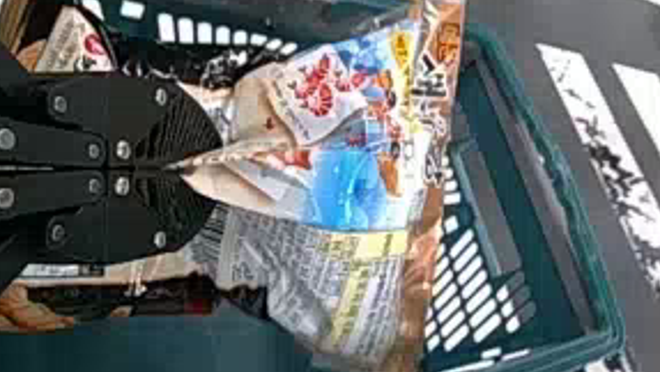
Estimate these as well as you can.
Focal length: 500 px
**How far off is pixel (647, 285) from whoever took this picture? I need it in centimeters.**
Approx. 190.6 cm

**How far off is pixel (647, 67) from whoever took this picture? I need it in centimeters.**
Approx. 298.7 cm

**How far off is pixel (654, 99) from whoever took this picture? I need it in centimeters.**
Approx. 280.0 cm

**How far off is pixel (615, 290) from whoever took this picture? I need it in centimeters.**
Approx. 179.3 cm

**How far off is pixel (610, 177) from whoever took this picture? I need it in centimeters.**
Approx. 213.7 cm

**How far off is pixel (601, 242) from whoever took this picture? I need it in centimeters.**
Approx. 188.2 cm

